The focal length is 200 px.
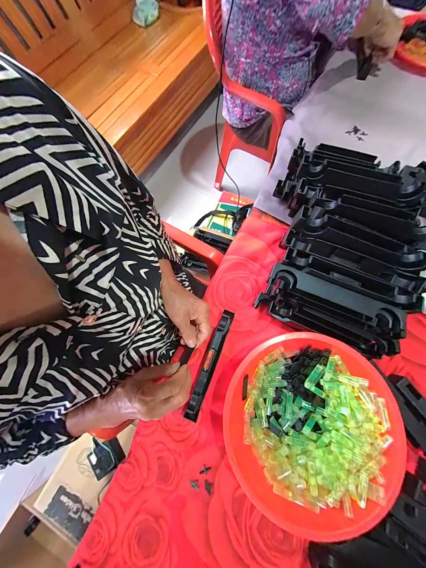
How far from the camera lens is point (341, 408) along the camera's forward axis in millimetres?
300

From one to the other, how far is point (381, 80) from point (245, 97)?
410mm

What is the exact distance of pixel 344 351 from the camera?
308 mm

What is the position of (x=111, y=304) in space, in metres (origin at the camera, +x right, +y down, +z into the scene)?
(-0.111, 0.022, 0.213)

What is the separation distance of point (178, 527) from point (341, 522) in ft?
0.827

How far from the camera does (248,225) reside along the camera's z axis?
1.492 ft

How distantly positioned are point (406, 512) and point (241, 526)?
243mm

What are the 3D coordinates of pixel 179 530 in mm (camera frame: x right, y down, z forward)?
(-55, 409, 323)

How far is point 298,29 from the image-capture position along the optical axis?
556 millimetres

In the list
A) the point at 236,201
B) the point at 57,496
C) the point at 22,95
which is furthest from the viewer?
the point at 236,201

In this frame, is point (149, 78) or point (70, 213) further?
point (149, 78)

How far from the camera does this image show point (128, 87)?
1053 millimetres

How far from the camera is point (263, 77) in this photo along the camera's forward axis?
644 mm

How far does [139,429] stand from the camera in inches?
14.29

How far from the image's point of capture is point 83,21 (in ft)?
3.357

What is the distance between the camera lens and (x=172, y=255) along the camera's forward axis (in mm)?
371

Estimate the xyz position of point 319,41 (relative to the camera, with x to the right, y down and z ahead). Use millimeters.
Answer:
(339, -771, 620)

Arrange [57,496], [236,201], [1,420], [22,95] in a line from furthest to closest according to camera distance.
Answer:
[236,201], [57,496], [1,420], [22,95]

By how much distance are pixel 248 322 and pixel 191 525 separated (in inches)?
13.64

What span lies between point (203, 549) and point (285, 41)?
1191 millimetres

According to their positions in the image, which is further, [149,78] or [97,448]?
[149,78]

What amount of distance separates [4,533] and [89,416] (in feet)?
3.275

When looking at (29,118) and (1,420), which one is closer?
(29,118)
